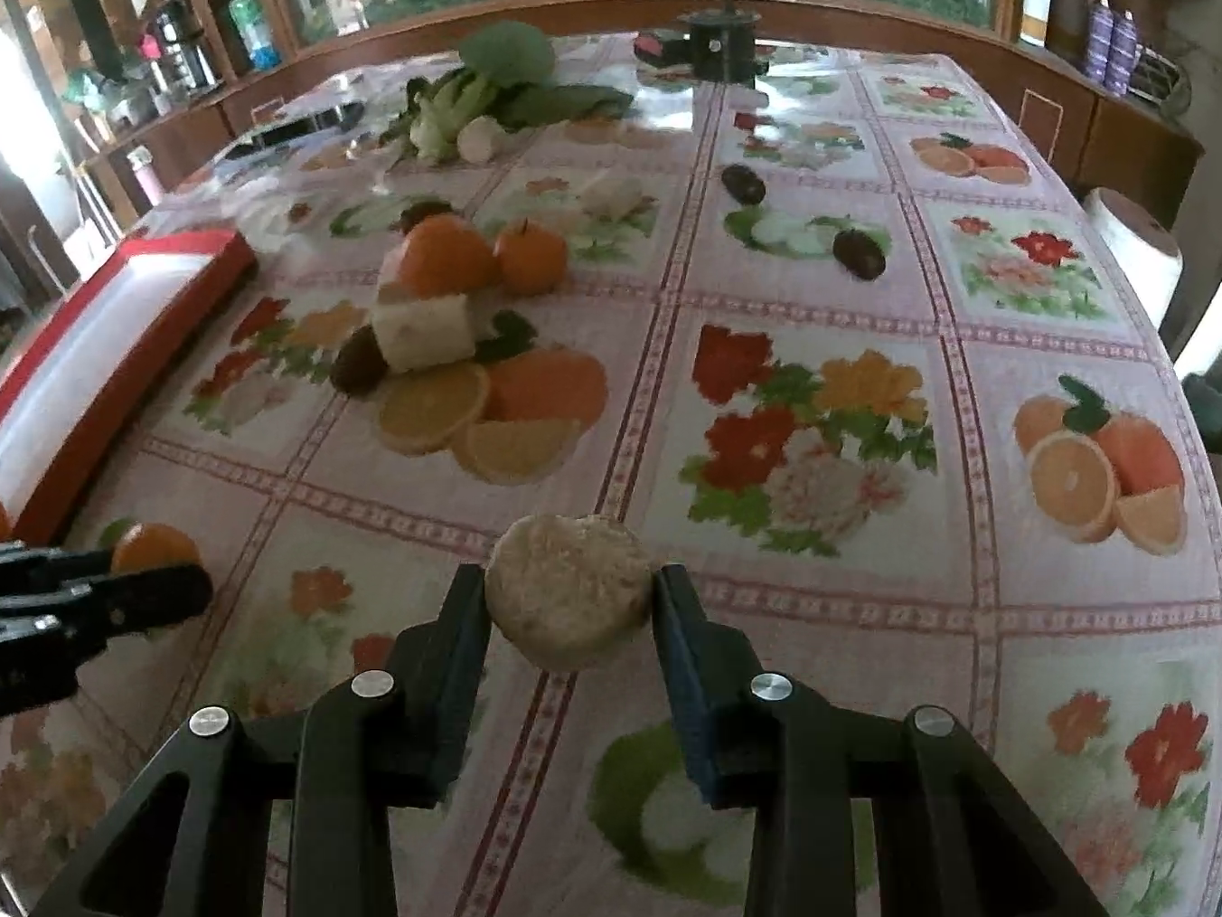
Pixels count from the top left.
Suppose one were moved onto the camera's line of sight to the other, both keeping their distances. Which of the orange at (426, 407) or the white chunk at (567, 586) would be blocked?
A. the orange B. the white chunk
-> A.
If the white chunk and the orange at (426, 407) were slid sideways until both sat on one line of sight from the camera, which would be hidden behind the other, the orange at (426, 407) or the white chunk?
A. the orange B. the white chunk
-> A.
